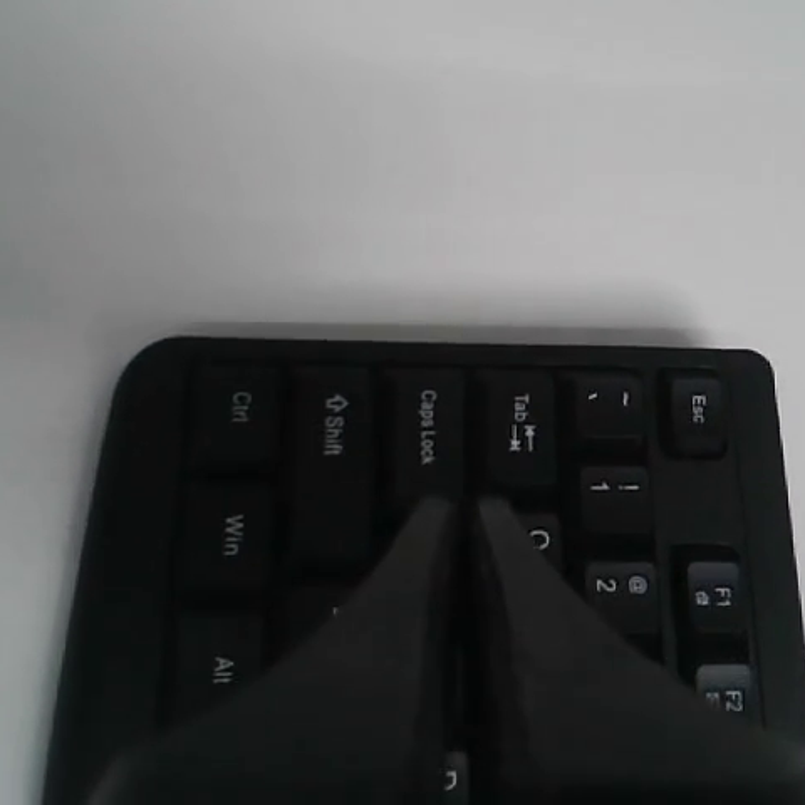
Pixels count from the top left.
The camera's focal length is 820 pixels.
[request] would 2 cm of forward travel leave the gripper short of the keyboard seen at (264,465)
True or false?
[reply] True.
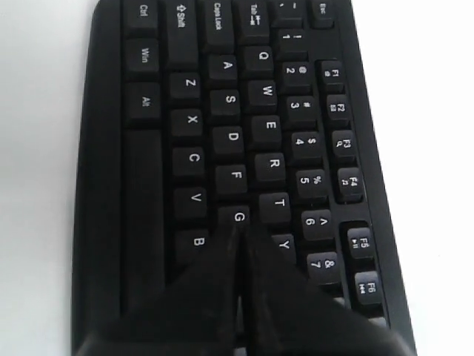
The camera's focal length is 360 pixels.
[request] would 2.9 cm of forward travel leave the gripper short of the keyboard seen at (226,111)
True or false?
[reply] True.
